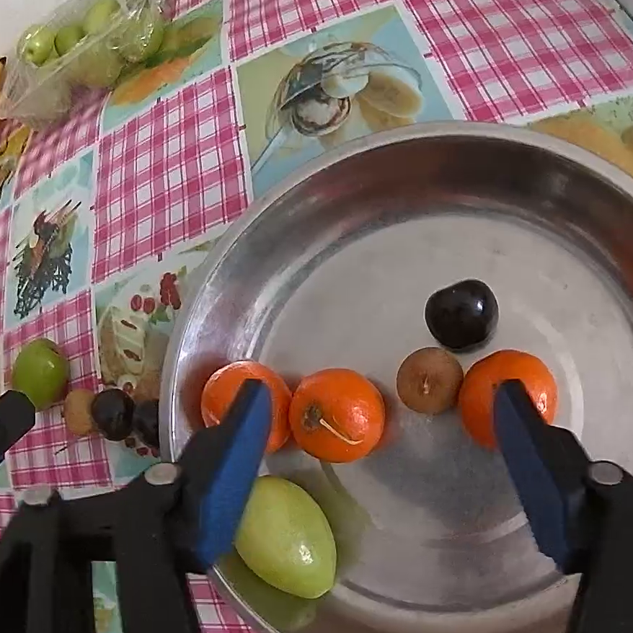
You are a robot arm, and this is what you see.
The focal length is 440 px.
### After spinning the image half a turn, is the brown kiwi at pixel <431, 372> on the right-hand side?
no

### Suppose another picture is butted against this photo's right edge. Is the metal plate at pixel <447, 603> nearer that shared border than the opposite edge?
yes

